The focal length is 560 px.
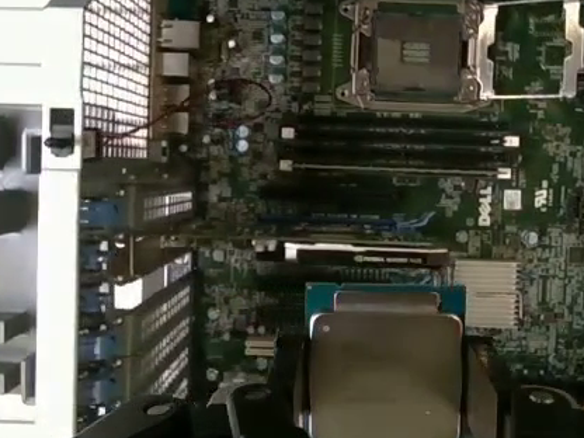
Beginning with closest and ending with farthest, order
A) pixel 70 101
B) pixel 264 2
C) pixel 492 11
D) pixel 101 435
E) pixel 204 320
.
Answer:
pixel 101 435 < pixel 70 101 < pixel 492 11 < pixel 264 2 < pixel 204 320

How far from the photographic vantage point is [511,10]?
348 millimetres

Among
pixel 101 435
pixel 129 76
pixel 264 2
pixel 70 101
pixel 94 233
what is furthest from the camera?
pixel 264 2

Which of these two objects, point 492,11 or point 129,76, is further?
point 492,11

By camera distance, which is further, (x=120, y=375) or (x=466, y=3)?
(x=466, y=3)

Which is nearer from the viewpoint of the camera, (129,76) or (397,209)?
(129,76)

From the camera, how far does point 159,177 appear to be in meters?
0.340

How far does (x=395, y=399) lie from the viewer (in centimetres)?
15.8

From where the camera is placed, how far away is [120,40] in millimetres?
292

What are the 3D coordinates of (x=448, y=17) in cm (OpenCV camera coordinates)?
(10.3, -13.2, 35.0)

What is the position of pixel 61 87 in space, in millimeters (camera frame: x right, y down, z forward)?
(-92, -53, 227)

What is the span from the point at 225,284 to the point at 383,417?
0.236 metres

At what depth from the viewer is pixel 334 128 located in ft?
1.190

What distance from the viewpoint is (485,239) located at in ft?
1.194

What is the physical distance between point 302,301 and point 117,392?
13.9 cm

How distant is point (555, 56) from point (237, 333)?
0.282 metres

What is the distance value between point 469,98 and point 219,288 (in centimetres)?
20.9

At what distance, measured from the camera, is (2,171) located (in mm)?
409

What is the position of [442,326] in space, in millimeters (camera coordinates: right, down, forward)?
(42, 30, 154)

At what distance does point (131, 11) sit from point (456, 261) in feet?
0.817

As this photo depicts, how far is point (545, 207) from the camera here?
358 millimetres

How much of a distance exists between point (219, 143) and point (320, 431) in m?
0.246

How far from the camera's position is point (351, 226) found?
36.9cm
